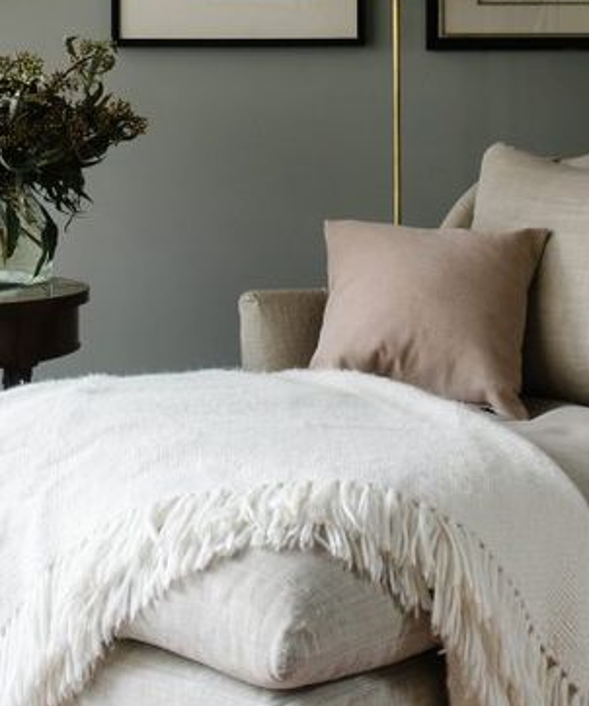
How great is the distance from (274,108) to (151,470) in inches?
73.4

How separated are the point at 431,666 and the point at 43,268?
129 centimetres

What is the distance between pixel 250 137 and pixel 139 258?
378 millimetres

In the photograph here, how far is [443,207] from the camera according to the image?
3530mm

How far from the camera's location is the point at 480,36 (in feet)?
11.3

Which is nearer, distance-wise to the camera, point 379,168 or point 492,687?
point 492,687

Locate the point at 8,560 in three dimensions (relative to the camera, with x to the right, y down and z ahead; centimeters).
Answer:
(-33, 24, 177)

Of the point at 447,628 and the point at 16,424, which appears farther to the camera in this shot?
the point at 16,424

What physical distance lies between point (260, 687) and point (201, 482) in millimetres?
247

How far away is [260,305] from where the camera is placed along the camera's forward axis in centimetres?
277

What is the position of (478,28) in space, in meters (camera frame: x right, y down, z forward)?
(0.42, -0.74, 3.46)

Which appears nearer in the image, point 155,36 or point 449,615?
point 449,615

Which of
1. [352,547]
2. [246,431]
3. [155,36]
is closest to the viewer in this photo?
[352,547]

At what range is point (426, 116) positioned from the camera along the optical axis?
3495mm

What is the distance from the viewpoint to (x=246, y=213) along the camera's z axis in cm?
351

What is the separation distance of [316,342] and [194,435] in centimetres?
95

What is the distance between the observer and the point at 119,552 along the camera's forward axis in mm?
1638

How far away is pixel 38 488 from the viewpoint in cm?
181

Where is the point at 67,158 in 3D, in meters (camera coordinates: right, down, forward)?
(-0.39, -0.34, 2.62)

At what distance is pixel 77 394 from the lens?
2093 mm

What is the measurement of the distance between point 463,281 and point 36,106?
0.79 meters

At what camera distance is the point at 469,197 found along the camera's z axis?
3.01 meters

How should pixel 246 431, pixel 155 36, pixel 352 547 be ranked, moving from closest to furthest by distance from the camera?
pixel 352 547
pixel 246 431
pixel 155 36
